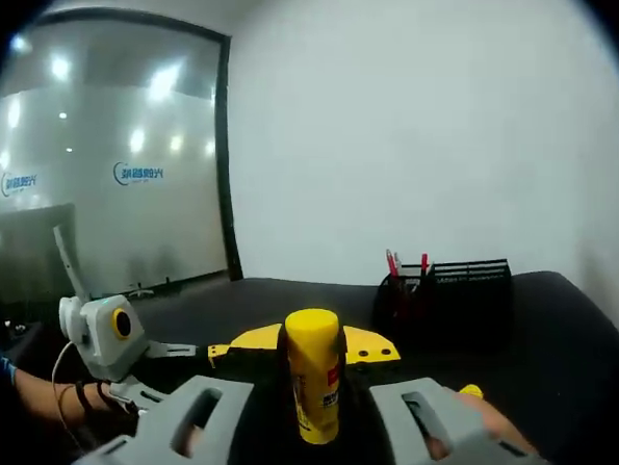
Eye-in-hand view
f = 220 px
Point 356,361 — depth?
approx. 7.6 centimeters
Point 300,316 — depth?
approx. 11.3 centimeters
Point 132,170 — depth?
approx. 66.5 centimeters
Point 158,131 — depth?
approx. 75.0 centimeters
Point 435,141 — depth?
approx. 47.6 centimeters
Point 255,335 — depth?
approx. 9.4 centimeters
